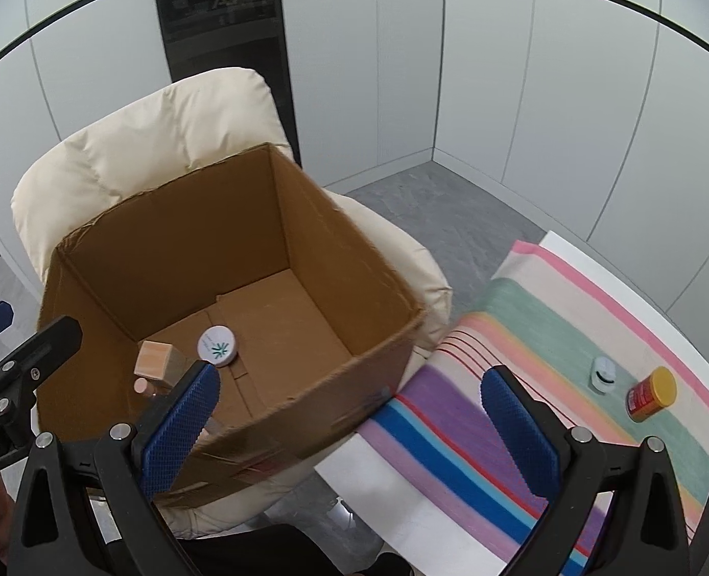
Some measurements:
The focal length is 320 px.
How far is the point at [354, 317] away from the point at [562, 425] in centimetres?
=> It comes to 27.4 centimetres.
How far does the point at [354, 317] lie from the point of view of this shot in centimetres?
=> I'd say 33.4 centimetres.
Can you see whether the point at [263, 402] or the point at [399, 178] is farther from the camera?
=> The point at [399, 178] is more distant.
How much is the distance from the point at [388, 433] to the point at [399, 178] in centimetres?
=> 133.3 centimetres or so.
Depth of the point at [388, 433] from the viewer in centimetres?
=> Maybe 30.0 centimetres.
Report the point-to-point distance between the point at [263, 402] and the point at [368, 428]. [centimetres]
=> 13.6 centimetres
